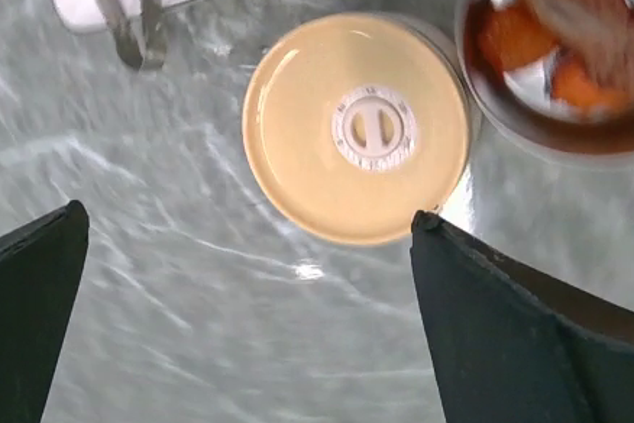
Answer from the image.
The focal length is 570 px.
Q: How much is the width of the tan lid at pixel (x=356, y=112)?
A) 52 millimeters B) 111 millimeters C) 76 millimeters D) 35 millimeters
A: B
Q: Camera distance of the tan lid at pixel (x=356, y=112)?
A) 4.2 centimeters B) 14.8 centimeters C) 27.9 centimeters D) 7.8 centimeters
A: C
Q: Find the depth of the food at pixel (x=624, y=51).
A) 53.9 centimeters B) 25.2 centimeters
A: B
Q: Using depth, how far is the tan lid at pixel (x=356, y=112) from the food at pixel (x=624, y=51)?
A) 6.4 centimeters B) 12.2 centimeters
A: B
